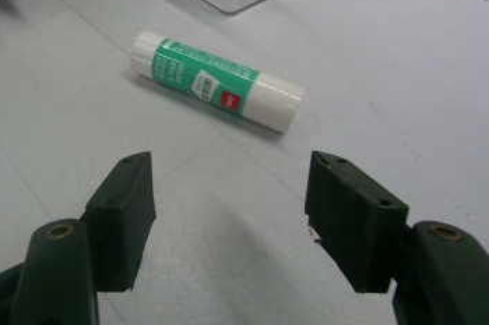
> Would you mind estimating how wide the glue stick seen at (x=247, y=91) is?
2.4 cm
